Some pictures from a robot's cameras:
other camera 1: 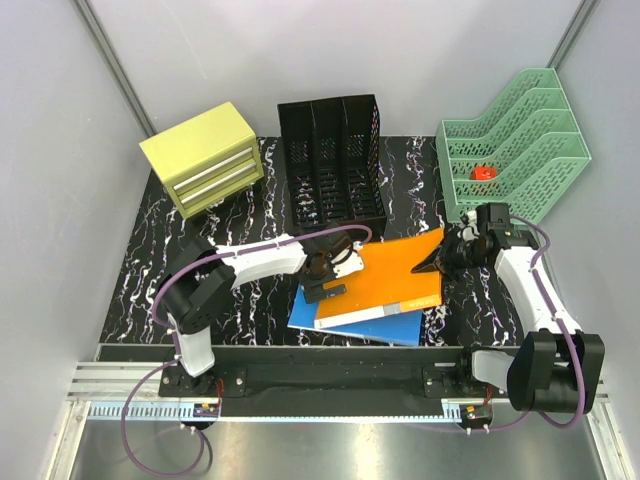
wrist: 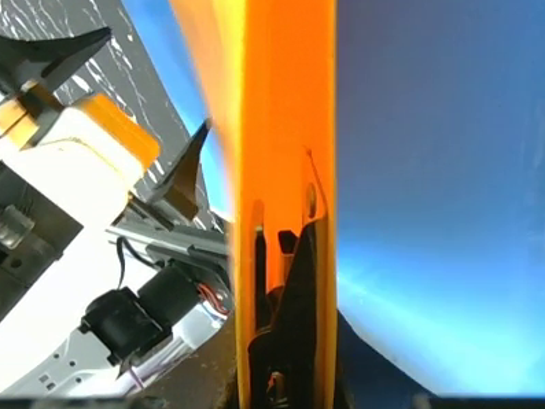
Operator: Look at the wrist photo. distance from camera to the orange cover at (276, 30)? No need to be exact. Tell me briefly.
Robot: Maybe 8 centimeters.
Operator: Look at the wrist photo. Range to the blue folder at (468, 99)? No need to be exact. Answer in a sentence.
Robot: That's 22 centimeters.
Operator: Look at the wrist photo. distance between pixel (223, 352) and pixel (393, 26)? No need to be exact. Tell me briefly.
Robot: ~18 centimeters
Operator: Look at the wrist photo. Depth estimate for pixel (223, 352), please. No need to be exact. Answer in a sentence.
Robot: It's roughly 9 centimeters from the lens.
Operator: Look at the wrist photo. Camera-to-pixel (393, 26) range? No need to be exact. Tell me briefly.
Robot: 23 centimeters.
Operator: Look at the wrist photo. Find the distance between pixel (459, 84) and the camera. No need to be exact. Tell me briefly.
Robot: Approximately 22 centimeters.
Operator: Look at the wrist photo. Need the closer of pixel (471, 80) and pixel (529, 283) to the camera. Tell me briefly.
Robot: Pixel (471, 80), it seems.
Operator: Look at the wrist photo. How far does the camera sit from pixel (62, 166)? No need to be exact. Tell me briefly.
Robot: 24 centimeters.
